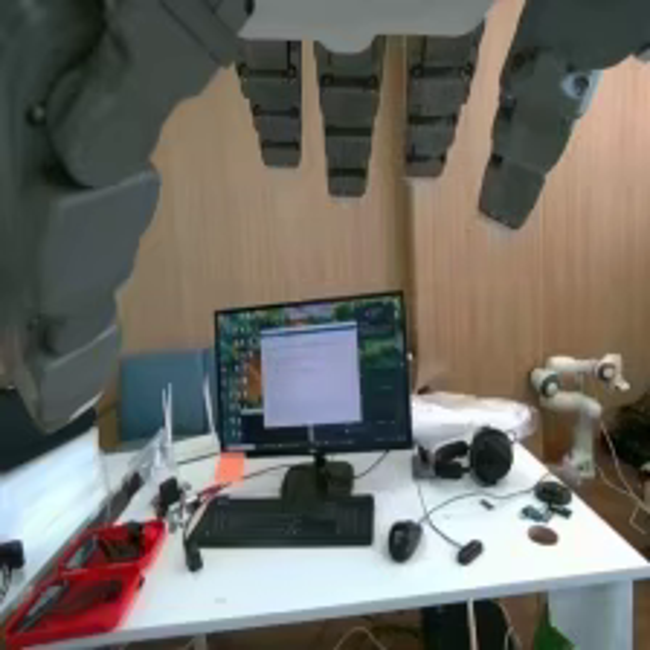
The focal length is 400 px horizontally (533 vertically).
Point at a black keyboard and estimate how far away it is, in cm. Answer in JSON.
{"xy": [349, 520], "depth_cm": 94.6}
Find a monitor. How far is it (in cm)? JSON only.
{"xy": [320, 378], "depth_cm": 110.5}
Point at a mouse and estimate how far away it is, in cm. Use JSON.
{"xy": [404, 538], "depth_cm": 84.0}
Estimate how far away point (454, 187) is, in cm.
260.6
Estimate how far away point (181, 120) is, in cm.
277.8
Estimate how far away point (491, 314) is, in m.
2.680
